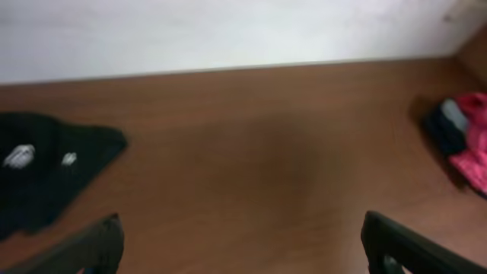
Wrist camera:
<question>For the next grasp on the black cloth at pixel (x=41, y=186), shift left or shift right?</question>
<answer>Left.</answer>
<question>Depth of the black cloth at pixel (x=41, y=186) from the viewer?</question>
<answer>0.345 metres.</answer>
<question>How far is the white logo at pixel (x=19, y=159) from the end effector fingertips?</question>
<answer>0.409 metres.</answer>
